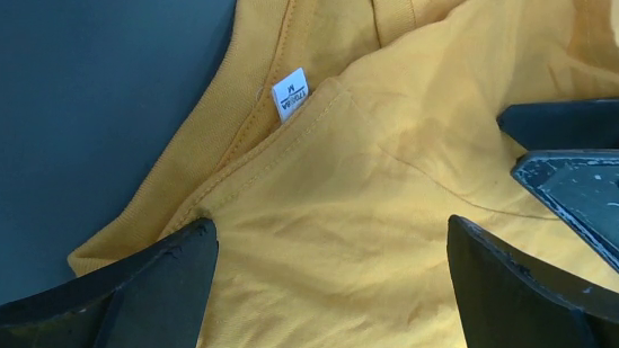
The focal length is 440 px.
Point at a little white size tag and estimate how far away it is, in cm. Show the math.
Position in the image: (290, 92)
Edges: (282, 81), (299, 106)
Apparent span = √((299 − 282)² + (106 − 81)²) = 30 px
Real span ≈ 1.1 cm
Distance from the camera = focal length × real span / apparent span = 440 × 1.1 / 30 = 16.1 cm
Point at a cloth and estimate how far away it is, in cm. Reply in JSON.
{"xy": [427, 16], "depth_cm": 19.2}
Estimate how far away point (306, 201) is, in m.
0.166
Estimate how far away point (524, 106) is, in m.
0.225
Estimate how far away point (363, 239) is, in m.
0.188
